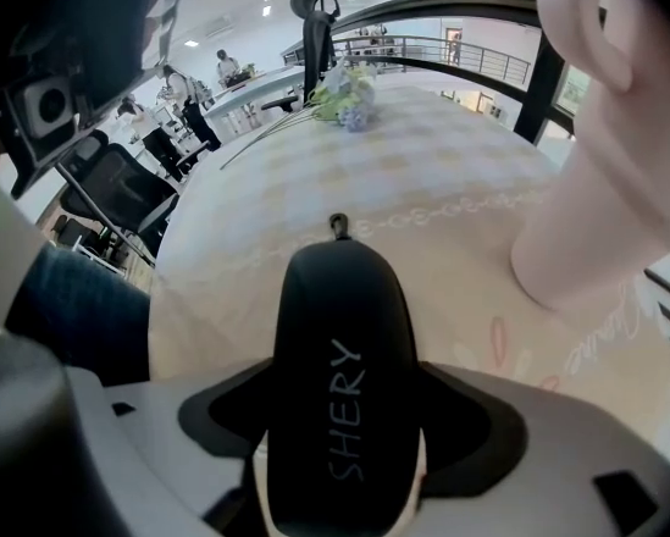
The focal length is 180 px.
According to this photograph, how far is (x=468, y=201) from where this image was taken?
0.477 feet

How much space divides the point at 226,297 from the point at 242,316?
0.097 feet

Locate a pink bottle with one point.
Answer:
(620,177)

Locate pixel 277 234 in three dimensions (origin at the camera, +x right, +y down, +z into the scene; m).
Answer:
(-0.056, -0.033, 0.177)

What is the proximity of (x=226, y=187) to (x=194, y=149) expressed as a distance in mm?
1042

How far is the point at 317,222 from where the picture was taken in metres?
0.172

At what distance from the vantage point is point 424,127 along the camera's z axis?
0.223 m

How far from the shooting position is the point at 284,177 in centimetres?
22.4

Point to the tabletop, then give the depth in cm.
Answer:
[407, 164], 18.7 cm

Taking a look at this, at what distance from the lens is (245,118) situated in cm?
268.2

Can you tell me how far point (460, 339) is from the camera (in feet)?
0.322

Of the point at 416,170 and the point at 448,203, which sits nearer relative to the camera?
the point at 448,203

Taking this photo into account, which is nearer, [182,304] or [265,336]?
[265,336]

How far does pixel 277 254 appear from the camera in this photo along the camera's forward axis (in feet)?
0.542

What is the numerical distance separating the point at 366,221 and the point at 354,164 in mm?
96

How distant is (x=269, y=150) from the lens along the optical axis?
0.921 ft

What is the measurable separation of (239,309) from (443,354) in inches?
6.21

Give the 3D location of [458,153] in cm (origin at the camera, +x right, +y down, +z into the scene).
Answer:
(15.1, -14.6, 18.1)

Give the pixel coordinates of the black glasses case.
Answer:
(338, 349)

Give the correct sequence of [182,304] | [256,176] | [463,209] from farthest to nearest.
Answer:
[256,176] → [182,304] → [463,209]
